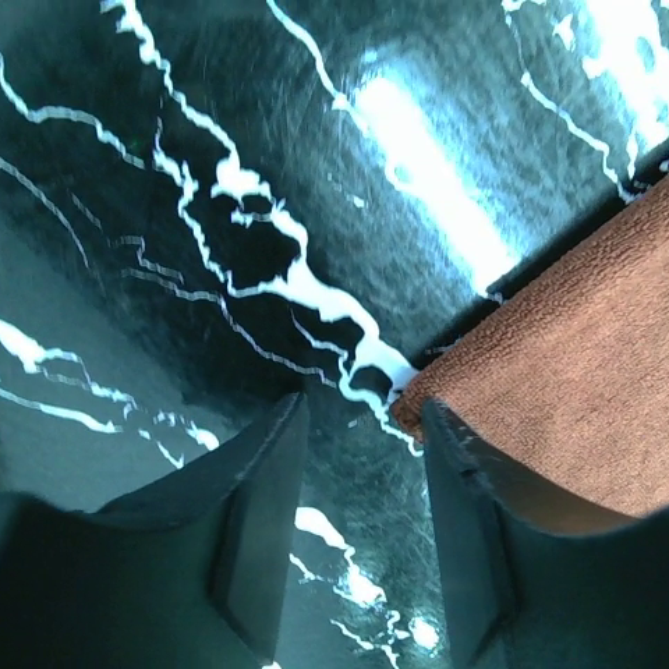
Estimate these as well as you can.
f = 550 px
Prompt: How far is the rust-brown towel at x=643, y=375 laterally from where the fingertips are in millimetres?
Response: Right: 88 mm.

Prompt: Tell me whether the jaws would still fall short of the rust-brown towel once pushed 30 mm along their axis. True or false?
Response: False.

